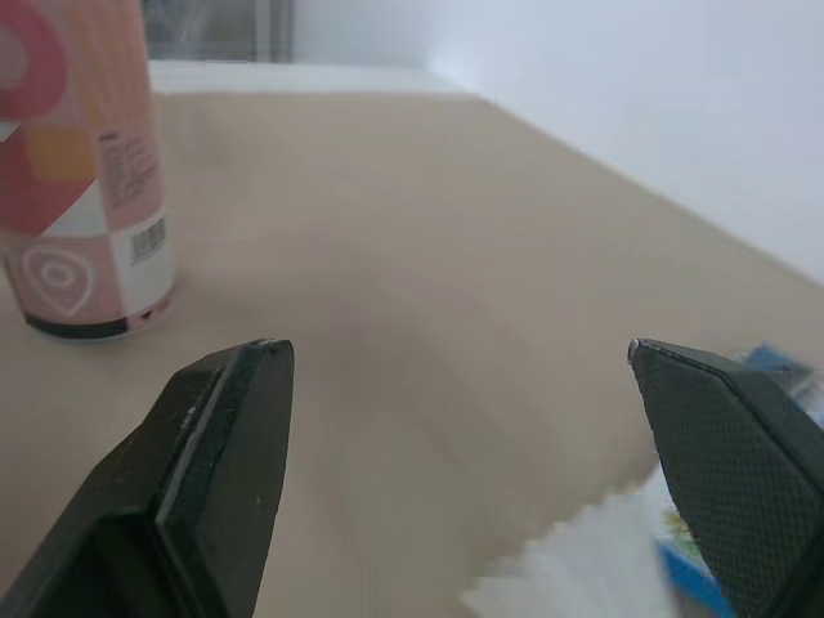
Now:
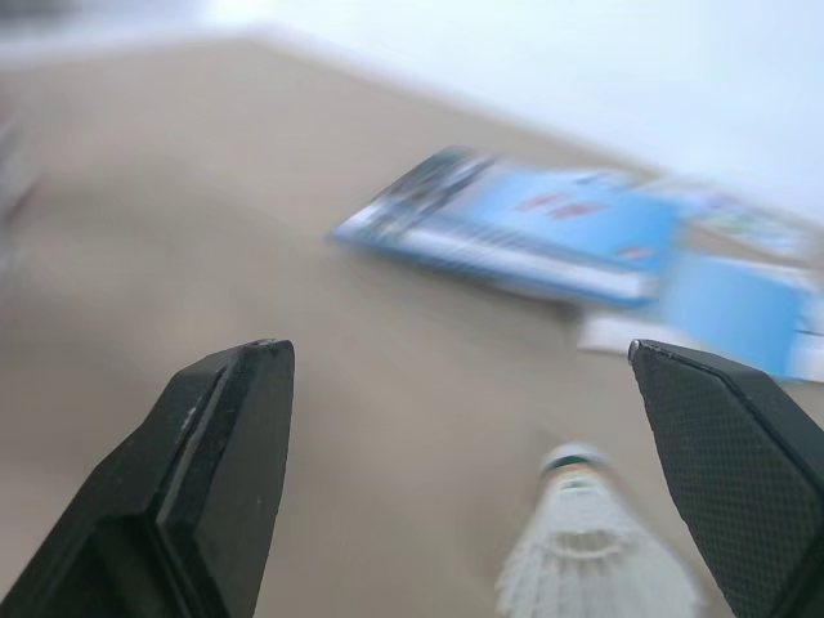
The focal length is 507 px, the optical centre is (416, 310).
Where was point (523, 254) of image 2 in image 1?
out of view
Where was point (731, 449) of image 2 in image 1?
on the gripper
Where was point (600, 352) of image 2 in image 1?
out of view
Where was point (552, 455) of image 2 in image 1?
out of view
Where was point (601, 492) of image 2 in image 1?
out of view
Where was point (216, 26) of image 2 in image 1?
[445, 84]
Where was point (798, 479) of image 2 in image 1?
on the gripper
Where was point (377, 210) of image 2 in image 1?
hidden
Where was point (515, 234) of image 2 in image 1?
out of view
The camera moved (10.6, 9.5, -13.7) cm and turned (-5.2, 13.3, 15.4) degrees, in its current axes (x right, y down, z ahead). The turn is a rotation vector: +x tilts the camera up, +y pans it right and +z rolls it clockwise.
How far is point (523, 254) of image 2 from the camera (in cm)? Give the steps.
In image 1: out of view, so can't triangulate
Depth ≈ 30.1 cm
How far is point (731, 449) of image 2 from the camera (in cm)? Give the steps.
In image 1: it moves with the camera, so can't triangulate
Depth ≈ 7.1 cm
